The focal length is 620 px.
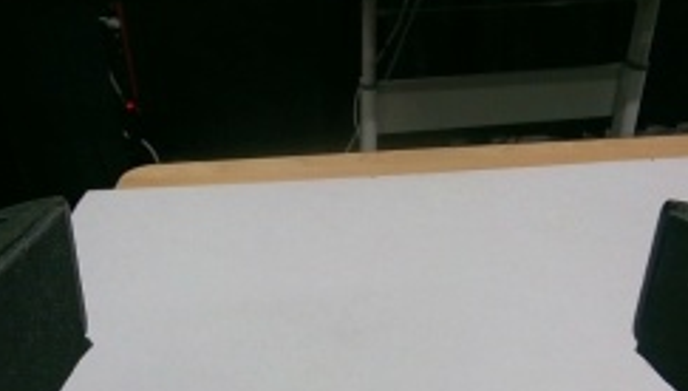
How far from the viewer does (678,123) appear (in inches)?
95.91

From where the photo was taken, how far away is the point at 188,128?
2.116m

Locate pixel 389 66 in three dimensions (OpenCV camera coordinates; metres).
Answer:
(0.148, -0.428, 2.123)

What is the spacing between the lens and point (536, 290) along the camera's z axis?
31.6 centimetres

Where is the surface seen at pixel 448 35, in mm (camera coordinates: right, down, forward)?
(342, -523, 2105)

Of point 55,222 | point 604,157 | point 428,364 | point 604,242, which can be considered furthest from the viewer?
point 604,157

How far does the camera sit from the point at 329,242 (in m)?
0.366

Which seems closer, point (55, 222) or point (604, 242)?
point (55, 222)

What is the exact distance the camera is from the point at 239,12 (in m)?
2.010

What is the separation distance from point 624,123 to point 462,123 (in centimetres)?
46.1

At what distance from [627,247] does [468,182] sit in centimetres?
12.2

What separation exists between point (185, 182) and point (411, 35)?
170.0 centimetres

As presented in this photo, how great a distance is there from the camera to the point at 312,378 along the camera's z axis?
25.5 centimetres

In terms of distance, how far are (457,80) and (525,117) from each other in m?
0.240

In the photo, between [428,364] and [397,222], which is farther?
[397,222]

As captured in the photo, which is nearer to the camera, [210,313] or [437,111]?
[210,313]

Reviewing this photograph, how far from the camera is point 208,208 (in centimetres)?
41.4

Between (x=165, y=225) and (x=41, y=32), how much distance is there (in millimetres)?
1058

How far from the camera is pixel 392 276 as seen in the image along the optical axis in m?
0.331

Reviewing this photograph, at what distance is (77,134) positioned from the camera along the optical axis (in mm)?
1361

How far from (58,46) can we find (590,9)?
1.672m

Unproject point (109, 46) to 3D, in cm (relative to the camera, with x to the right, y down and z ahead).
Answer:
(-72.5, -45.5, 190.4)

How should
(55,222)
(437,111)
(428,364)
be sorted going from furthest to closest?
(437,111), (428,364), (55,222)
